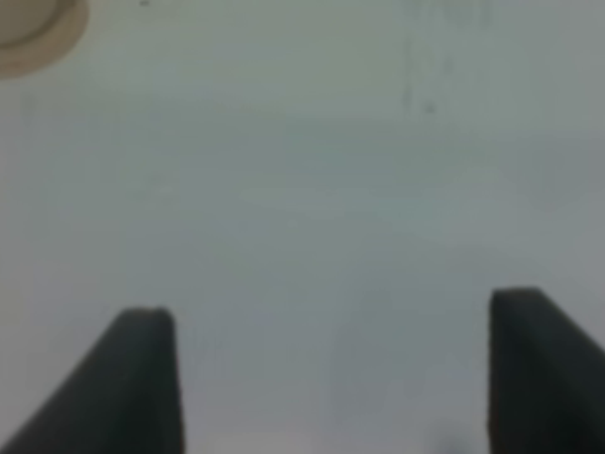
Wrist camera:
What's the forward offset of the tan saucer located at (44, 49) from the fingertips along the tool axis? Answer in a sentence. In the gripper's forward direction, the gap from the tips to the tan saucer located at (44, 49) measures 34.3 centimeters.
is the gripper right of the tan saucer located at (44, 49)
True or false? true
